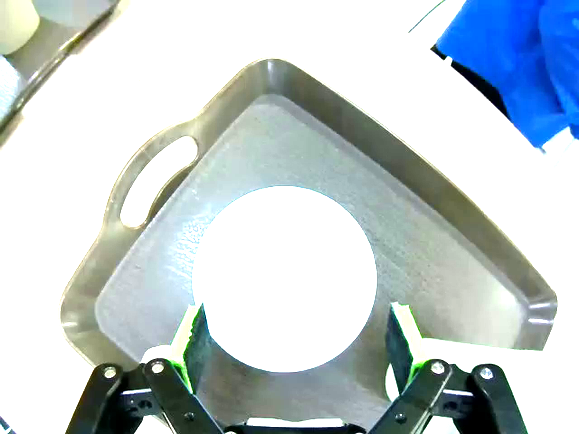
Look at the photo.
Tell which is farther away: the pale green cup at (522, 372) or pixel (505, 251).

Pixel (505, 251).

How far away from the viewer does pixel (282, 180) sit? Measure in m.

About 0.259m.

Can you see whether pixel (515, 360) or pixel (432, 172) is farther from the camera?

Pixel (432, 172).

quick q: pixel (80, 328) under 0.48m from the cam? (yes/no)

Yes.

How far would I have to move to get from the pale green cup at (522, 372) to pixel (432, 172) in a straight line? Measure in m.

About 0.178m.

